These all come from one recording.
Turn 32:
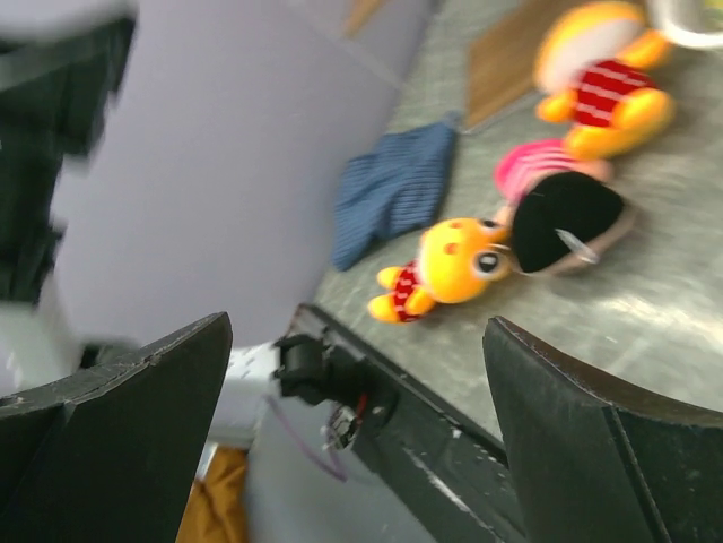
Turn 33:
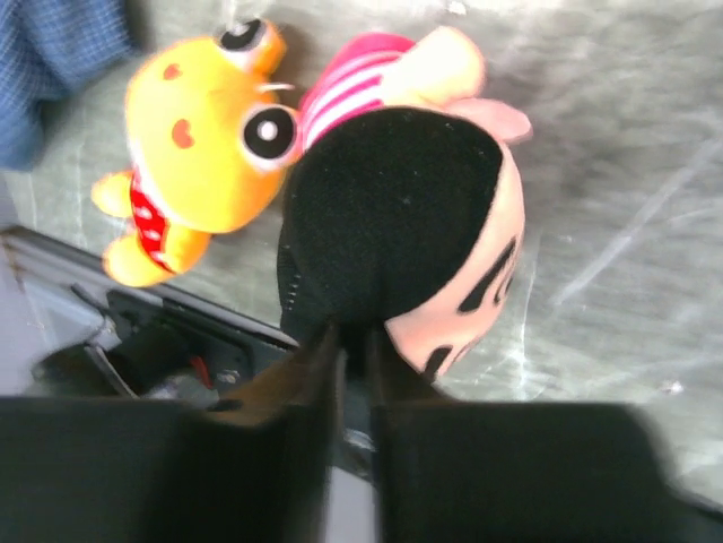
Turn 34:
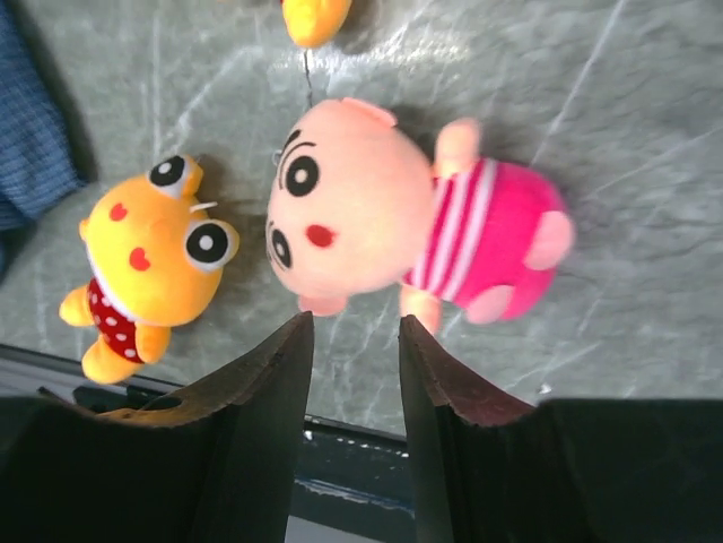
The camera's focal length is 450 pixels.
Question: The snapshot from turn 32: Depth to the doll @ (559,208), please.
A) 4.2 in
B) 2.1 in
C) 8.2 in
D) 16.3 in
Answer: D)

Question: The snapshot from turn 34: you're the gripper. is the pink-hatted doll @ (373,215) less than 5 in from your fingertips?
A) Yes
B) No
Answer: A)

